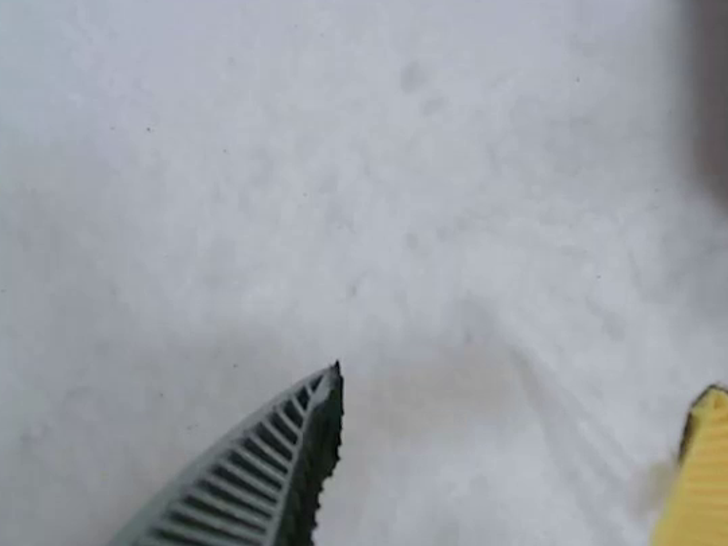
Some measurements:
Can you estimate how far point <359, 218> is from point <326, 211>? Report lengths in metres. 0.011 meters
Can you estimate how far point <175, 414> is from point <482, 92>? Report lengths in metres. 0.141 meters
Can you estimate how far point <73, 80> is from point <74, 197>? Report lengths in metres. 0.042 meters
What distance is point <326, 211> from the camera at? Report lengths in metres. 0.192 meters
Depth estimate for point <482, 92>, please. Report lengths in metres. 0.203 meters
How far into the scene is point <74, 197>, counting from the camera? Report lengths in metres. 0.195 meters
